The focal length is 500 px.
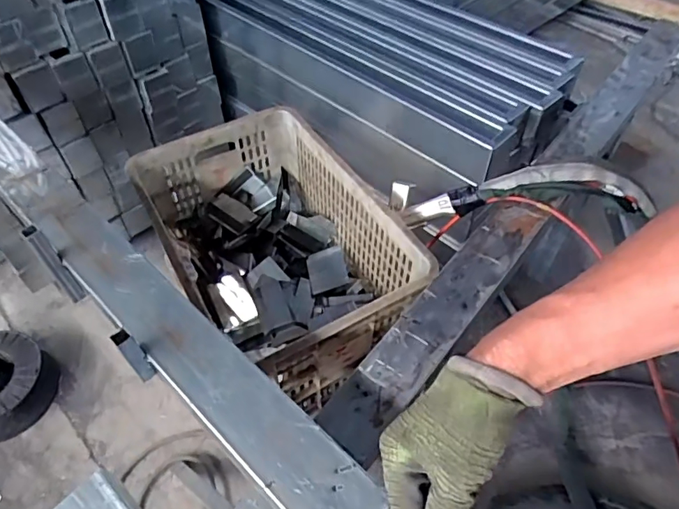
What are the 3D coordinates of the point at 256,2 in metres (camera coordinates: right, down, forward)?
(-0.209, -0.636, 1.263)

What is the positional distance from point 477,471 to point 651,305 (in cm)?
15.9

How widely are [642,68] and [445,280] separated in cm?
74.1

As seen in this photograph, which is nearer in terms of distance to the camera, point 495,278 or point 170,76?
point 495,278

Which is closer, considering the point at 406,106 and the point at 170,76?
the point at 406,106

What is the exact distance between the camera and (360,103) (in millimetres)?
1106

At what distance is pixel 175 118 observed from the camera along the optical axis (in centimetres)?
133.2

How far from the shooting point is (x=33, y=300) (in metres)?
1.426

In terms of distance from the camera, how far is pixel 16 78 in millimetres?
1088

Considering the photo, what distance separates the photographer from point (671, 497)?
3.764 feet

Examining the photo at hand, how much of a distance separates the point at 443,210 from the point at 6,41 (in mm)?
959

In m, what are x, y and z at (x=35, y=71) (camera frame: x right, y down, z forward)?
(-0.675, -0.407, 1.098)

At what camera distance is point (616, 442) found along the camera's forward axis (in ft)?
4.071

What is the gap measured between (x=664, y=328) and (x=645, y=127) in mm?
1854

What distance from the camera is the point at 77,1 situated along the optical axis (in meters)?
1.059

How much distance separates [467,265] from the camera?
2.478ft

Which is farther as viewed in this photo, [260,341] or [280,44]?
[280,44]

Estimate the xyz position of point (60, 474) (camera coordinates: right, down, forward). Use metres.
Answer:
(-0.647, 0.509, 1.146)

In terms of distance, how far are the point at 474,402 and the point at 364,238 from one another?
0.620 metres

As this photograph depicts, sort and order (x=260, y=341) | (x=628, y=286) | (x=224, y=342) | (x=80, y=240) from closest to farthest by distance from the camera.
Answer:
(x=628, y=286)
(x=224, y=342)
(x=80, y=240)
(x=260, y=341)

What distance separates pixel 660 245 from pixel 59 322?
143.9 centimetres

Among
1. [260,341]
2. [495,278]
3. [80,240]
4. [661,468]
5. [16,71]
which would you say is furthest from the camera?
[661,468]

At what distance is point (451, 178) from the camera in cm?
104.0
